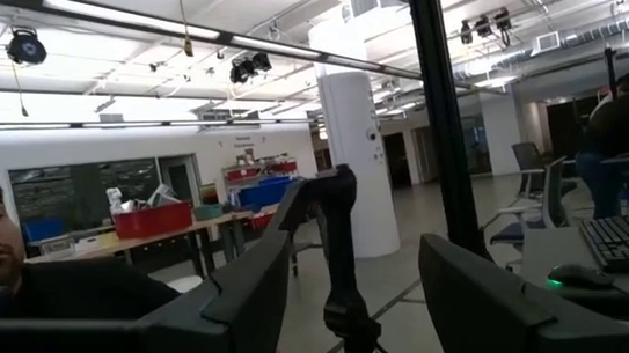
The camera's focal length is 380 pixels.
depth reading for pixel x=524, y=315	0.06 m.
viewer distance to pixel x=254, y=119	5.79 m.
depth at pixel x=360, y=83	4.55 m.
